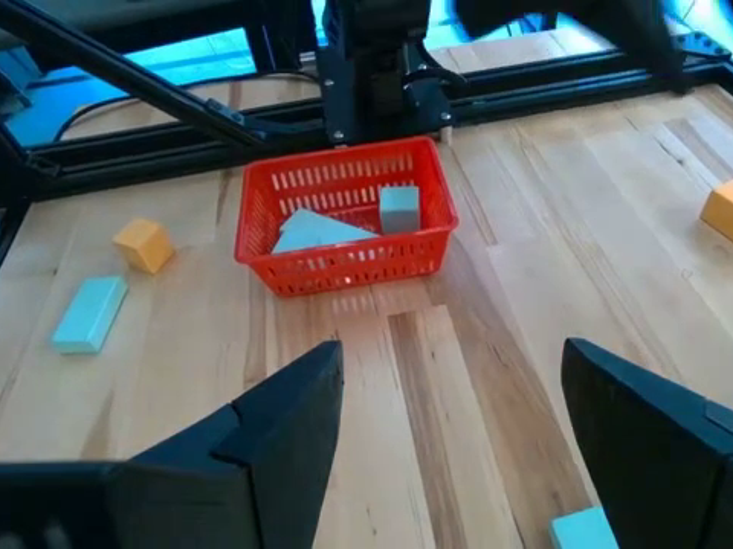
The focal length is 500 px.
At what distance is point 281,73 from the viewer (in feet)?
2.069

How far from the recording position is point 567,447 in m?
0.280

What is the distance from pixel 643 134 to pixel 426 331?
315 mm

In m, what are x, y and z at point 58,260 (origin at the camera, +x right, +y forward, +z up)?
(-0.265, 0.450, 0.012)

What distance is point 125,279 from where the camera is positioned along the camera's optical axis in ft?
1.387

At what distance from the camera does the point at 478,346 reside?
33.4 centimetres

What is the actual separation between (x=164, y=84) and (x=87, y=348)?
0.236 m

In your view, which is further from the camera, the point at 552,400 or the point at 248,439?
the point at 552,400

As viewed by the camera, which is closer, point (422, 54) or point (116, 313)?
point (116, 313)

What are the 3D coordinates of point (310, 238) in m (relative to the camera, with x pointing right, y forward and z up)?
(-0.042, 0.391, 0.028)

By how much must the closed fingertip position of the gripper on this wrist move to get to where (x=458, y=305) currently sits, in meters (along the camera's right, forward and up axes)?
(0.048, 0.253, -0.004)

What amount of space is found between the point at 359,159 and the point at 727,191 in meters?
0.294

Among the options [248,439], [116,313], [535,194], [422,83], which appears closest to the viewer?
[248,439]

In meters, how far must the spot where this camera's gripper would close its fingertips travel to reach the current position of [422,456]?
0.204

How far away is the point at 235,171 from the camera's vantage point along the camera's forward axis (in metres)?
0.506

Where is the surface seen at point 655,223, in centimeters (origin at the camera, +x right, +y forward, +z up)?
(23.9, 38.6, 4.2)

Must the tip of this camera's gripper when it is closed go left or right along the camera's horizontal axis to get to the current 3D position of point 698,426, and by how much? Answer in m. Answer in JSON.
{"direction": "right", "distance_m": 0.024}

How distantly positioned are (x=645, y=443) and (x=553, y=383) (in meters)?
0.255

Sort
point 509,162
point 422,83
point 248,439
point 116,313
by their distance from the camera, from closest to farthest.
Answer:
point 248,439
point 116,313
point 509,162
point 422,83

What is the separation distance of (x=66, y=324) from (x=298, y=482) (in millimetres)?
365

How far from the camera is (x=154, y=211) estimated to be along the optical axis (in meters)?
0.480

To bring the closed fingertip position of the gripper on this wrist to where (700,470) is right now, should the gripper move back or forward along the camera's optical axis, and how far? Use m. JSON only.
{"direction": "back", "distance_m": 0.050}

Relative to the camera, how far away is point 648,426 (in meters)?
0.069

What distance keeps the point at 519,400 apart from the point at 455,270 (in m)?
0.116

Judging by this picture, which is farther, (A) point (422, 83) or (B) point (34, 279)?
(A) point (422, 83)

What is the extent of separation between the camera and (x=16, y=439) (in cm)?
33.6

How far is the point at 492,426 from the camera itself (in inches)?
11.66
